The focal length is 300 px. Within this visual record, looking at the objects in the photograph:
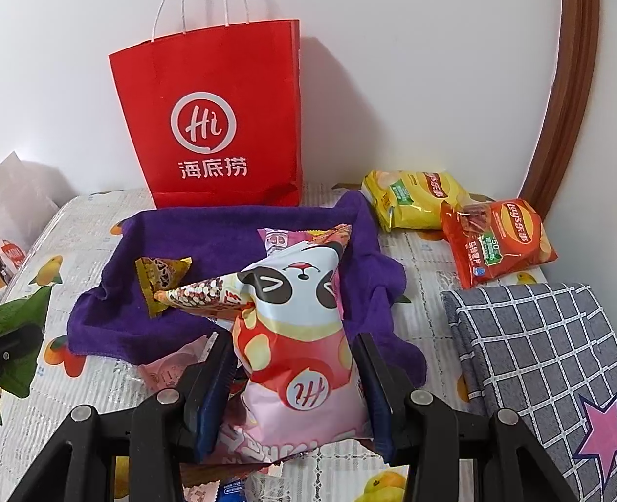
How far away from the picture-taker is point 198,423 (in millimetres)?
65

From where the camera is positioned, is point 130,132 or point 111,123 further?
point 111,123

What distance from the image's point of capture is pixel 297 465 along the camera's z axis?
0.21 m

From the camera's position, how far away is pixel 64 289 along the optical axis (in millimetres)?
332

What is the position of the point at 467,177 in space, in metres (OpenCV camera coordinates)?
(0.306, -0.142, 0.510)

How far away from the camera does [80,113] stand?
401 millimetres

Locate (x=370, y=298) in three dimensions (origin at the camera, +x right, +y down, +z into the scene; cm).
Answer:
(6.5, 4.9, 31.0)

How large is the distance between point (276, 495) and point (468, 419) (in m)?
0.21

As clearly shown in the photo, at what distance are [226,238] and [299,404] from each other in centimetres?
34.9

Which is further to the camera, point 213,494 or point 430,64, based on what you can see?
point 430,64

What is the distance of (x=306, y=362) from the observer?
0.07 meters

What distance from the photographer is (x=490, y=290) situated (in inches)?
12.22

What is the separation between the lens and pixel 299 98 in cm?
33.7

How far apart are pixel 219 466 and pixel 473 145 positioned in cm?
57.3

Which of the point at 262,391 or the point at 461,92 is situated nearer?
the point at 262,391

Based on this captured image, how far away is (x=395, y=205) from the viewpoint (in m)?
0.39

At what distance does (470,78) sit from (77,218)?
2.431 ft

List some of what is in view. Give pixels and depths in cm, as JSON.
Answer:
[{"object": "pink packet", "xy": [277, 238], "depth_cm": 32.7}]
